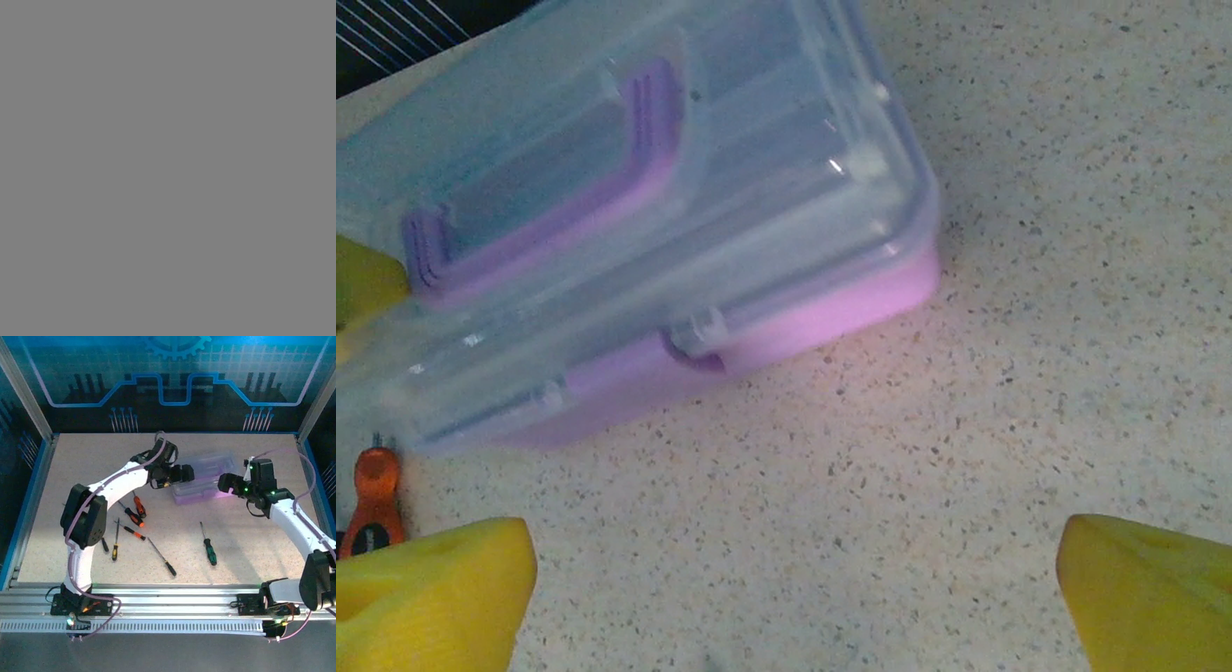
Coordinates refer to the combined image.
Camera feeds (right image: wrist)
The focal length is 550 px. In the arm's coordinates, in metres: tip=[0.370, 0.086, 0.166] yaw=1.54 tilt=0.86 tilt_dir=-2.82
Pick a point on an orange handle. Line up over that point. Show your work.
Orange handle: at (375, 497)
Spot straight below the gripper: (932, 535)
Offset right in the image: about -0.340 m
Offset up in the image: about 0.022 m
Image right, in the arm's axes = (cos(yaw), sin(yaw)) = (cos(1.54), sin(1.54)) = (0.031, 1.000)
Image up, in the arm's axes = (-sin(yaw), cos(yaw)) = (-1.000, 0.031)
Move = offset right * image right + offset up * image up = -0.340 * (0.031, 1.000) + 0.022 * (-1.000, 0.031) = (-0.033, -0.339) m
Goal = tip + move = (0.370, 0.086) + (-0.033, -0.339) = (0.337, -0.253) m
Distance to move = sqrt((-0.033)^2 + (-0.339)^2) = 0.341 m
Already lined up (within 0.02 m)? 0.341 >= 0.02, so no
